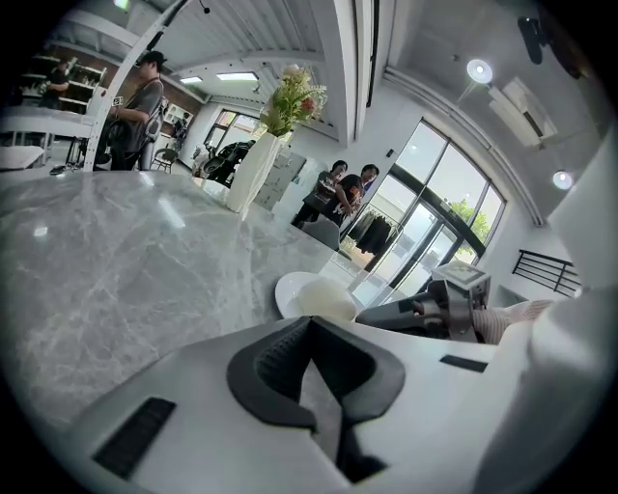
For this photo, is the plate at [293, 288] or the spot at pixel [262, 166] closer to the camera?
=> The plate at [293, 288] is in front.
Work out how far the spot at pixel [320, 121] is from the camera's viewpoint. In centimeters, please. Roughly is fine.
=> 282 centimeters, roughly.
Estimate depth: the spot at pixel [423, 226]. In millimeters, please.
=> The depth is 3022 millimeters.
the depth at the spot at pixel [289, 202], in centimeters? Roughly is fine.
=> I'd say 284 centimeters.
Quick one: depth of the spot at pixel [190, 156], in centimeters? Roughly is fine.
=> It's about 382 centimeters away.
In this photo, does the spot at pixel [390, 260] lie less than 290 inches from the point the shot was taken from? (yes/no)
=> Yes
